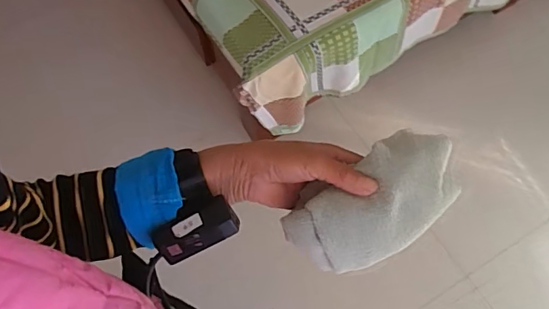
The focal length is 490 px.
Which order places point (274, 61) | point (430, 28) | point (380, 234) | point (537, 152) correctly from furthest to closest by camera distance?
point (537, 152), point (430, 28), point (274, 61), point (380, 234)

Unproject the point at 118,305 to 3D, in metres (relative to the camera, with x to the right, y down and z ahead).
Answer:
(-0.091, 0.088, 0.283)

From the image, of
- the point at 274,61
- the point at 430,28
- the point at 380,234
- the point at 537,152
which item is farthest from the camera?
the point at 537,152

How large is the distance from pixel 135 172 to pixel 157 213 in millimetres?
40

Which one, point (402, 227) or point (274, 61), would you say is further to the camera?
point (274, 61)

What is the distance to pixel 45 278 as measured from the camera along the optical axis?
23.7 cm

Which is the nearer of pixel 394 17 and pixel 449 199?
pixel 449 199

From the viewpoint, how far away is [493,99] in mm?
1938

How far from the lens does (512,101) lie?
1.902 m

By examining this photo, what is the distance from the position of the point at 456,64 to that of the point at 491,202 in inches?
29.47

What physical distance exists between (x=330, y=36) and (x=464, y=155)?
673 mm

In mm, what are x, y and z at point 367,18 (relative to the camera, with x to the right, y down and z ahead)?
(229, -336, 1205)

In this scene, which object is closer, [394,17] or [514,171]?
[394,17]

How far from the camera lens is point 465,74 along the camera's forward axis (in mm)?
1992

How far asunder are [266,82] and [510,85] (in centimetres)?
119.9

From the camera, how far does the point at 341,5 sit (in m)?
1.190

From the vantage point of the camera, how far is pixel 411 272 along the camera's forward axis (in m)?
1.488

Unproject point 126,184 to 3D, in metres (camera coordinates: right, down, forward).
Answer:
(-0.126, 0.026, 0.413)

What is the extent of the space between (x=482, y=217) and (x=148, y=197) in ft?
4.210

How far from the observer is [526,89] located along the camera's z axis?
1877 millimetres

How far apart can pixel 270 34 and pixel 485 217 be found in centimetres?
84.8

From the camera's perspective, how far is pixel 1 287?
0.700 feet

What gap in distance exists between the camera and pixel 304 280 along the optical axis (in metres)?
1.605
